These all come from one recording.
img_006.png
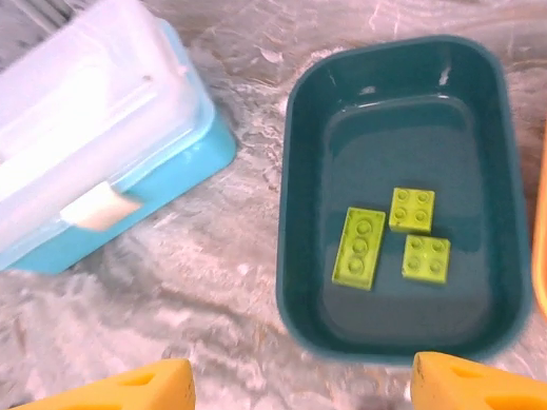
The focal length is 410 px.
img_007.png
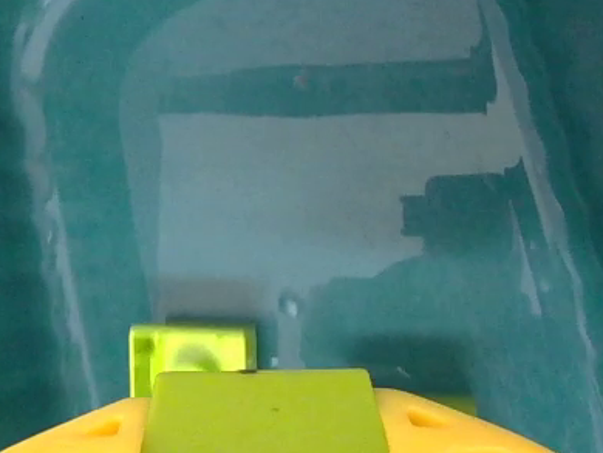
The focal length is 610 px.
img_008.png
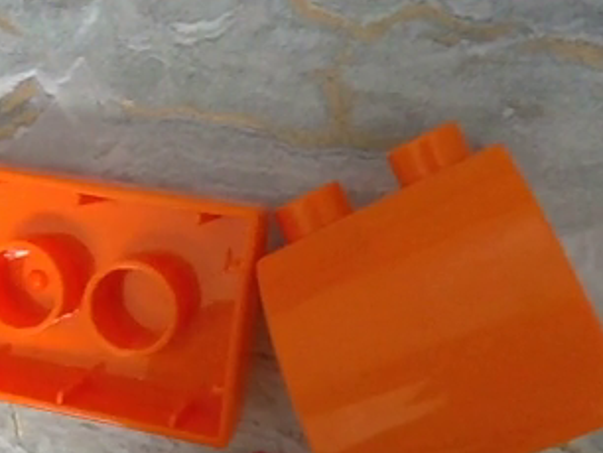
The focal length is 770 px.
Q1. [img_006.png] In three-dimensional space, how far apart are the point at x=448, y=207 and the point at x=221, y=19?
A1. They're about 35 cm apart.

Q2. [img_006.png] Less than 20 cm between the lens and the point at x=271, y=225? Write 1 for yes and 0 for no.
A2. 0

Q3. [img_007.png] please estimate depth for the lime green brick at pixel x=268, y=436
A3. 8 cm from the camera.

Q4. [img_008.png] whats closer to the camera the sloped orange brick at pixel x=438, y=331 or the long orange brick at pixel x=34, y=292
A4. I'd say the sloped orange brick.

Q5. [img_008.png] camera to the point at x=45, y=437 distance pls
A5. I'd estimate 12 cm.

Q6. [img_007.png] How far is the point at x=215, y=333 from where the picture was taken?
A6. Approximately 15 cm.

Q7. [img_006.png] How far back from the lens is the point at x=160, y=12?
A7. The point at x=160, y=12 sits about 56 cm away.

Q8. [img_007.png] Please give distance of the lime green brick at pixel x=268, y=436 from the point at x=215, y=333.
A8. Around 7 cm, point to point.

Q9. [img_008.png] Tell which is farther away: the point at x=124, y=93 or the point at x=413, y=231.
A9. Looks like the point at x=124, y=93.

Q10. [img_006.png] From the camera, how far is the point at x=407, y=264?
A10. It's roughly 31 cm from the lens.

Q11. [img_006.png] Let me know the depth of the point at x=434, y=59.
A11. Roughly 33 cm from the viewpoint.

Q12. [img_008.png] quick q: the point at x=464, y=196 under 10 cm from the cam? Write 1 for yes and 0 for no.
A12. 1

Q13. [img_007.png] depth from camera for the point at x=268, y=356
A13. Around 16 cm.

